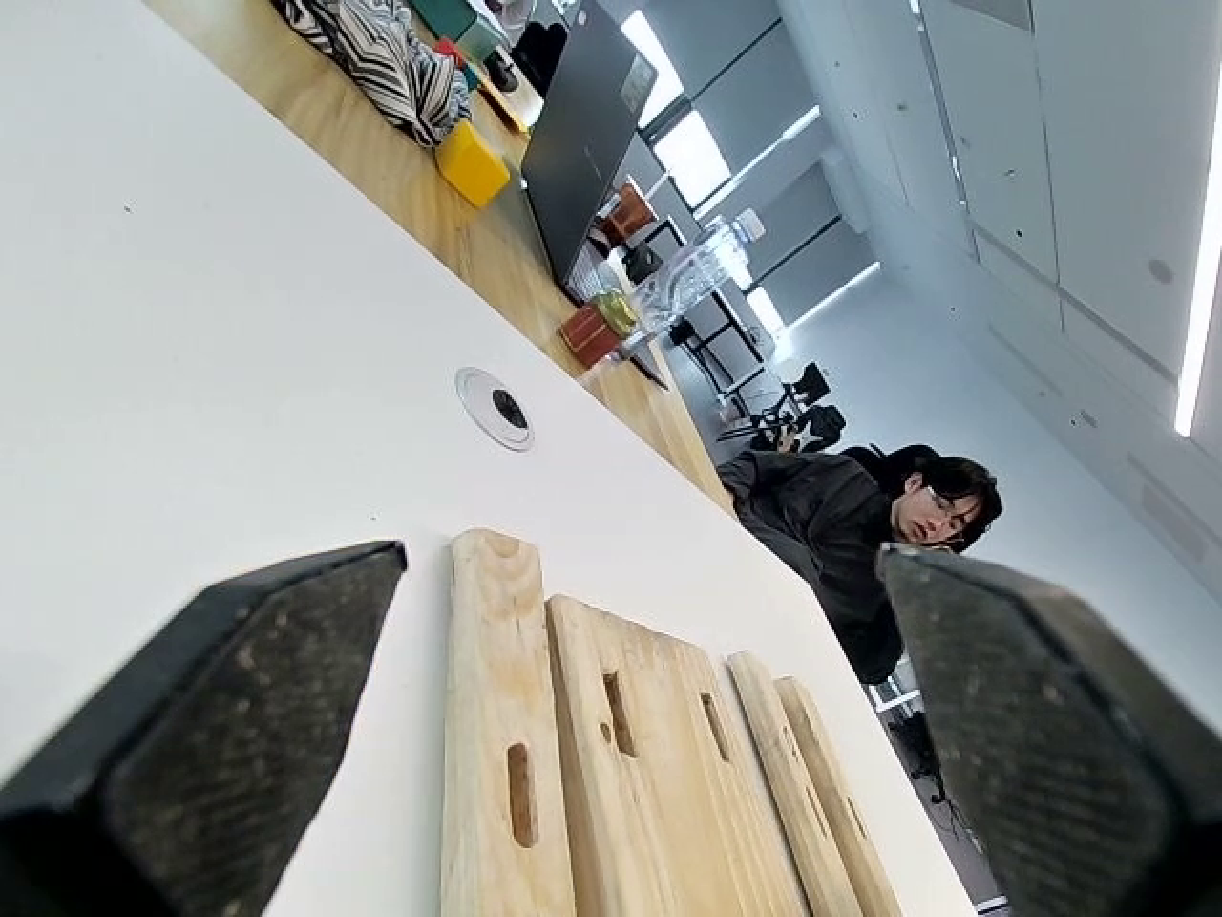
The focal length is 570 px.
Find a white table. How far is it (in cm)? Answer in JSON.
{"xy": [193, 287], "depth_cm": 21.2}
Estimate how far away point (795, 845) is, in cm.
31.9
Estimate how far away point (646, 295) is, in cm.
69.4
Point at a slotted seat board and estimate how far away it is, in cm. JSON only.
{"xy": [650, 763], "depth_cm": 24.1}
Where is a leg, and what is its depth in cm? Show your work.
Position in the image: (503, 747)
Endpoints: (445, 724), (554, 724)
Size in pixels = 554 − 445 = 109 px
Real size ≈ 3.7 cm
Depth = focal length × real size / size in pixels = 570 × 3.7 / 109 = 19.3 cm
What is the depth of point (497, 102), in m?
0.885
